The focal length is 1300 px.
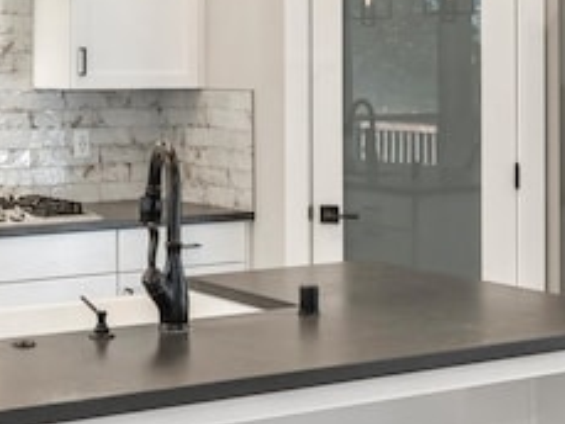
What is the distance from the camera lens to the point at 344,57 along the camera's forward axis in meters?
4.79

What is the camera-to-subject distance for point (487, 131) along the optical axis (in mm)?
4716

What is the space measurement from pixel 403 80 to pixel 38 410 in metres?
3.01

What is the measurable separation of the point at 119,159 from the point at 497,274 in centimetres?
160

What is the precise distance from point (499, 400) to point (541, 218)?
1717 mm

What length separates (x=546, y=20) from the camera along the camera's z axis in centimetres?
463

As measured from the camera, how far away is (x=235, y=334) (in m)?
2.57

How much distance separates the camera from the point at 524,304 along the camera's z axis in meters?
2.98

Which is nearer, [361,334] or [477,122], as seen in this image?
[361,334]

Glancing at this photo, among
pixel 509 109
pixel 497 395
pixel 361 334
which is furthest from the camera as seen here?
pixel 509 109

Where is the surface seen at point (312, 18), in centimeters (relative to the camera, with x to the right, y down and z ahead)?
(11, -71, 477)

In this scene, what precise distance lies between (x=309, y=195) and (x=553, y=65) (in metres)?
0.97

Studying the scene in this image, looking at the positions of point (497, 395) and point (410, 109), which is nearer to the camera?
point (497, 395)

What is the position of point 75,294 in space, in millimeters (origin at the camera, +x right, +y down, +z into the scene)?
(-731, 295, 4599)

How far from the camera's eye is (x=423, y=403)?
9.68ft

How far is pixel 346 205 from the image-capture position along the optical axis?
15.9 ft

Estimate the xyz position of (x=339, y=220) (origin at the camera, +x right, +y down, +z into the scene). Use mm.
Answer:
(202, 29, 4837)

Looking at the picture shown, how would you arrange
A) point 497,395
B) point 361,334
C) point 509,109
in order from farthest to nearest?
point 509,109, point 497,395, point 361,334

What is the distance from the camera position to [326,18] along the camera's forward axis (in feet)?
15.6

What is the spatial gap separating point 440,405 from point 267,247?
201 centimetres

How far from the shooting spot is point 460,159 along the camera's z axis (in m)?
4.76

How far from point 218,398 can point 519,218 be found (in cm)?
271
